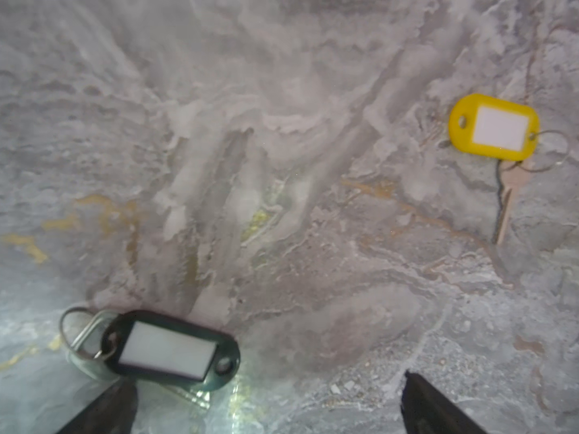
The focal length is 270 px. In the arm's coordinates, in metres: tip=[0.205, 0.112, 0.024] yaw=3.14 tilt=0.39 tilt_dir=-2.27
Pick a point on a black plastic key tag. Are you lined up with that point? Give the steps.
Black plastic key tag: pixel (172, 351)
Going straight down, the gripper lands at: (255, 361)
Offset right in the image ≈ -0.030 m
Offset up in the image ≈ 0.011 m
Image right, in the arm's axes = (cos(yaw), sin(yaw)) = (cos(3.14), sin(3.14)) = (-1.000, 0.002)
Image up, in the arm's axes = (-sin(yaw), cos(yaw)) = (-0.002, -1.000)
Move = offset right · image right + offset up · image up = -0.030 · (-1.000, 0.002) + 0.011 · (-0.002, -1.000) = (0.030, -0.011) m
Goal = tip + move = (0.205, 0.112) + (0.030, -0.011) = (0.235, 0.101) m
Length of the move = √(0.030² + (-0.011)²) = 0.032 m
Lined up (within 0.02 m)? 0.032 ≥ 0.02, so no
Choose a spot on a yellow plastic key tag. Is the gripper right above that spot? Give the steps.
Yellow plastic key tag: pixel (493, 127)
Going straight down, the gripper lands at: (255, 361)
Offset right in the image ≈ 0.104 m
Offset up in the image ≈ 0.089 m
Image right, in the arm's axes = (cos(yaw), sin(yaw)) = (cos(3.14), sin(3.14)) = (-1.000, 0.002)
Image up, in the arm's axes = (-sin(yaw), cos(yaw)) = (-0.002, -1.000)
Move = offset right · image right + offset up · image up = 0.104 · (-1.000, 0.002) + 0.089 · (-0.002, -1.000) = (-0.104, -0.089) m
Goal = tip + move = (0.205, 0.112) + (-0.104, -0.089) = (0.101, 0.023) m
Length of the move = √((-0.104)² + (-0.089)²) = 0.137 m
Lined up (within 0.02 m)? 0.137 ≥ 0.02, so no
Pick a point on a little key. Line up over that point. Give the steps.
Little key: pixel (507, 196)
Going straight down, the gripper lands at: (255, 361)
Offset right in the image ≈ 0.124 m
Offset up in the image ≈ 0.061 m
Image right, in the arm's axes = (cos(yaw), sin(yaw)) = (cos(3.14), sin(3.14)) = (-1.000, 0.002)
Image up, in the arm's axes = (-sin(yaw), cos(yaw)) = (-0.002, -1.000)
Move = offset right · image right + offset up · image up = 0.124 · (-1.000, 0.002) + 0.061 · (-0.002, -1.000) = (-0.124, -0.061) m
Goal = tip + move = (0.205, 0.112) + (-0.124, -0.061) = (0.081, 0.051) m
Length of the move = √((-0.124)² + (-0.061)²) = 0.138 m
Already lined up (within 0.02 m)? 0.138 ≥ 0.02, so no
